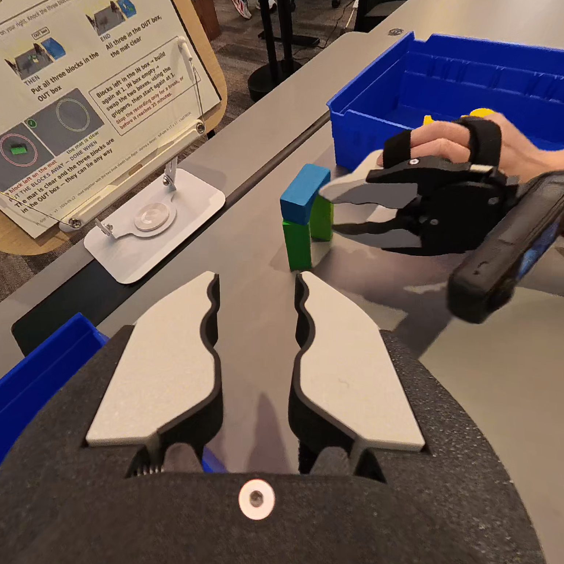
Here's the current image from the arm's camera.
Q1. I want to know how far the spot at pixel (366, 286) is from the camera. Answer in cm. Number only.
A1. 38.4

Q2. 100 centimetres — is the spot at pixel (34, 279) closer than that to the camera?
A2. yes

Q3. Camera-to-spot at pixel (96, 476) range? Answer in cm. Number only.
A3. 5.1

